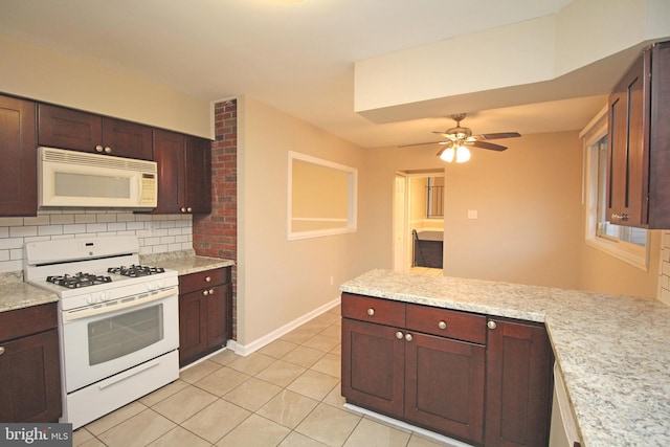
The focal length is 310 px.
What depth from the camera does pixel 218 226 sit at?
10.5 ft

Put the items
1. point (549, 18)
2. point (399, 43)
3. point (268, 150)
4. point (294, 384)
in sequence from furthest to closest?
point (268, 150), point (294, 384), point (399, 43), point (549, 18)

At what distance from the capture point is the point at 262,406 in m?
2.26

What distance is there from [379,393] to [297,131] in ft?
9.31

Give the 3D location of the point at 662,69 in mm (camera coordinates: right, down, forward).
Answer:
(1297, -610, 1237)

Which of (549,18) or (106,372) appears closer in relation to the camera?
(549,18)

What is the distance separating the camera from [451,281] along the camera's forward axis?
2225 mm

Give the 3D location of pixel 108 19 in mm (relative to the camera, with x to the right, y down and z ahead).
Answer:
(-1291, -1163, 1777)

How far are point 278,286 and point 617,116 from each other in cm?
305

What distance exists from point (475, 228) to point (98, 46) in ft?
15.1

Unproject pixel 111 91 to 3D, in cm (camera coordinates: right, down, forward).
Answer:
(-174, -103, 243)

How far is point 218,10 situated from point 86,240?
207 centimetres

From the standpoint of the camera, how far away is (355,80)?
2252 mm

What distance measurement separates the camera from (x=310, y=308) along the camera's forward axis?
4.05 meters

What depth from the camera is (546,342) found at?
1.56 metres

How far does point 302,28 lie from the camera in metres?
1.86

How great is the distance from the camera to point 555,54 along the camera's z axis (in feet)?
5.53

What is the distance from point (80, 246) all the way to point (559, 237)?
5226 millimetres

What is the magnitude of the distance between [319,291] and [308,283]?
0.34 meters

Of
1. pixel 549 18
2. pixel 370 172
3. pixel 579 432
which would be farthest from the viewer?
pixel 370 172

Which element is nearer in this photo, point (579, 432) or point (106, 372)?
point (579, 432)

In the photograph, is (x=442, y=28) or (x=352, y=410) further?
(x=352, y=410)

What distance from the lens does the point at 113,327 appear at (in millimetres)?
2178
